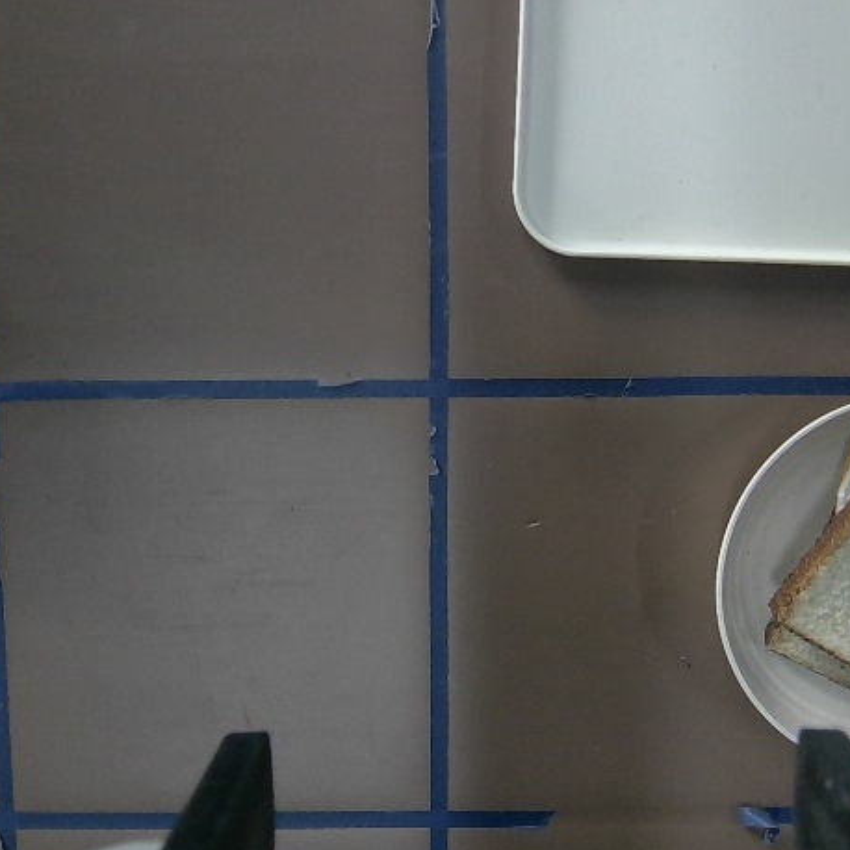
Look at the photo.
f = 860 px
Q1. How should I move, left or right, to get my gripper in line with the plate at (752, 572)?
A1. right

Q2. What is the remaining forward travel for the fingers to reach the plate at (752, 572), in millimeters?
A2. 295 mm

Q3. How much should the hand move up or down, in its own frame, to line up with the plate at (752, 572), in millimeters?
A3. down: 42 mm

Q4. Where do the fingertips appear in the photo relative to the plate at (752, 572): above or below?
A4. below

